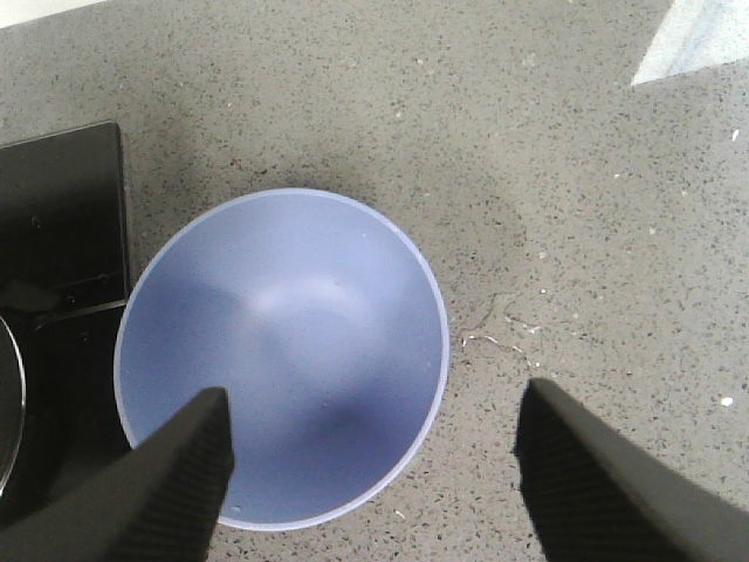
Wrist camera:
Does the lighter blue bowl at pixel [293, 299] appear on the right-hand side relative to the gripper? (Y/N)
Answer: N.
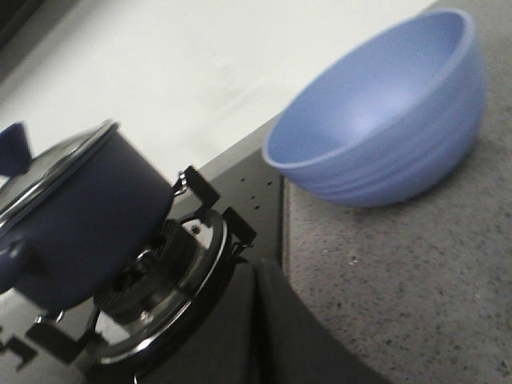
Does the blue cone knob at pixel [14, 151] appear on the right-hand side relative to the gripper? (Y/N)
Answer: N.
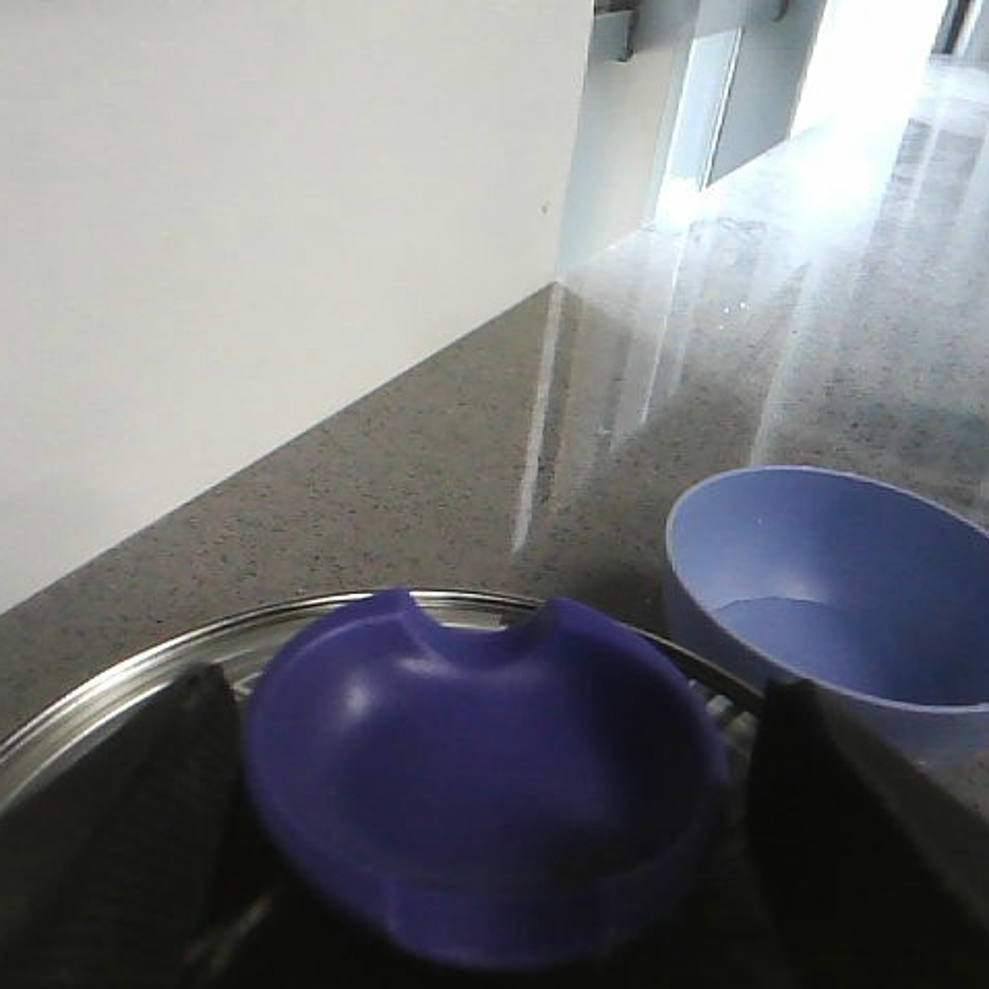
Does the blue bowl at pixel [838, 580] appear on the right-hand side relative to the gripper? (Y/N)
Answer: Y.
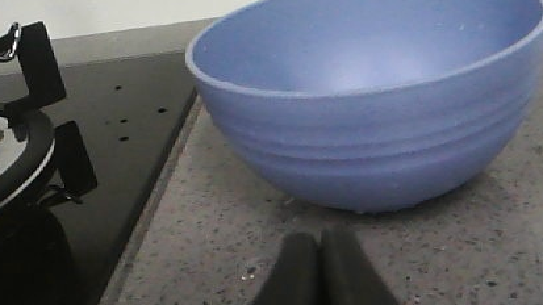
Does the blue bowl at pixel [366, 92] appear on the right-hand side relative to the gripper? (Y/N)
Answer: Y.
